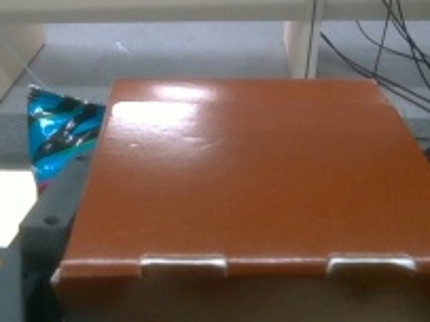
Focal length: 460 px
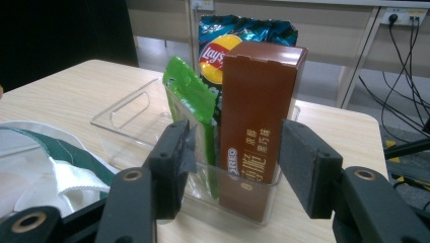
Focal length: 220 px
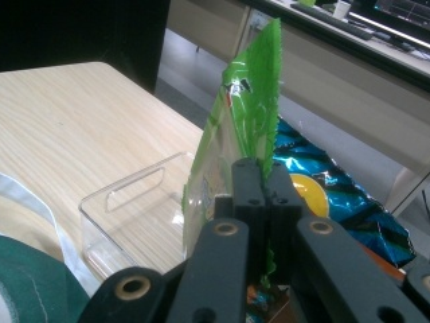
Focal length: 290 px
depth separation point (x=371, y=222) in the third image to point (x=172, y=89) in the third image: 182.9cm
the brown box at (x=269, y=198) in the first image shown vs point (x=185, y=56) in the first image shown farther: point (x=185, y=56) in the first image shown
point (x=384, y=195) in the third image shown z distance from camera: 170.5cm
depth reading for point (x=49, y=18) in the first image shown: 147.6cm
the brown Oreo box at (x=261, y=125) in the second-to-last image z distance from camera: 17.9cm
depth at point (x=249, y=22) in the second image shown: 23.9cm
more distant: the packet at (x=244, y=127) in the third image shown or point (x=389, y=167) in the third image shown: point (x=389, y=167) in the third image shown
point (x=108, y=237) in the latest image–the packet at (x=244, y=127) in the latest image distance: 19.2cm
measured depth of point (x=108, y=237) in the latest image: 26.4cm
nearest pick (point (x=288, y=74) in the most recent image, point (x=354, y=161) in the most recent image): point (x=288, y=74) in the most recent image
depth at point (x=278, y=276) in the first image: 6.4cm
